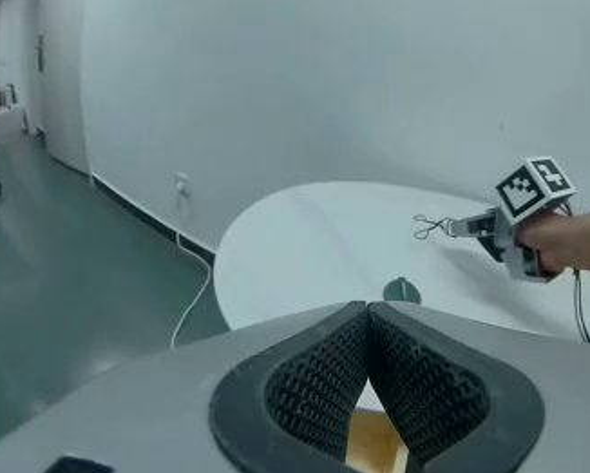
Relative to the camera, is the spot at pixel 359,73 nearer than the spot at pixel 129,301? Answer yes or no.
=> Yes
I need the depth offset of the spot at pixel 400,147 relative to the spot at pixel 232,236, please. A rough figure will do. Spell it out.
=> Twenty-two centimetres
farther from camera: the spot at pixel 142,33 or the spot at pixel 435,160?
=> The spot at pixel 142,33
